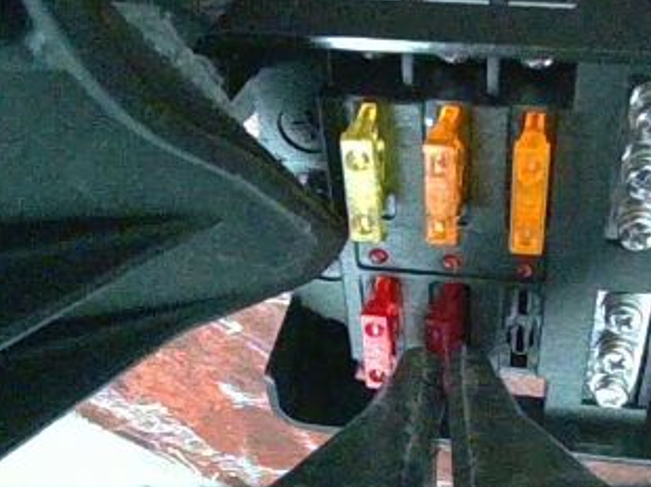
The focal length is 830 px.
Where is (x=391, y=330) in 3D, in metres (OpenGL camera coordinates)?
(0.012, -0.015, -0.142)

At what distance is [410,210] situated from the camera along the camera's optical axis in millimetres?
131

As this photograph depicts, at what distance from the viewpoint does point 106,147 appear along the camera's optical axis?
0.288 feet

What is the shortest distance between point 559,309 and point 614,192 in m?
0.03

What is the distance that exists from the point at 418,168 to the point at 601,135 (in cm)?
2.8

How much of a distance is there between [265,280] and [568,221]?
0.05 m

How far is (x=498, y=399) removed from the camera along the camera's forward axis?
0.11 m

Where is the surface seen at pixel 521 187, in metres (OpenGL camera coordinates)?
(0.028, 0.008, -0.115)

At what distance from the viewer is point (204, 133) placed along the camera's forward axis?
0.09 meters

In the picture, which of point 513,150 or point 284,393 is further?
point 284,393

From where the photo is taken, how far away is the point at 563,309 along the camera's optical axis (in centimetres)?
13.5

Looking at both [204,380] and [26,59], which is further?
[204,380]

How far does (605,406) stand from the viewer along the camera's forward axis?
0.480 ft

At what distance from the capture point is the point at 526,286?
0.447 feet

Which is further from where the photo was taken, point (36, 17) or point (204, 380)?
point (204, 380)

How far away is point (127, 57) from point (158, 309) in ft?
0.19

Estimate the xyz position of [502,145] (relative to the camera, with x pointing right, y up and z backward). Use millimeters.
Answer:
(26, 14, -119)

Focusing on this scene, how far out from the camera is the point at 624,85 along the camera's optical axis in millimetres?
108

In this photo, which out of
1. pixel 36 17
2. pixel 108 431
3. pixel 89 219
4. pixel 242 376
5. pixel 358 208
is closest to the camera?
pixel 36 17

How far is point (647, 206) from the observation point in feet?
0.39

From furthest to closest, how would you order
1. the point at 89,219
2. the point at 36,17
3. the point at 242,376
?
1. the point at 242,376
2. the point at 89,219
3. the point at 36,17

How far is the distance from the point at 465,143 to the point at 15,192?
2.35 inches
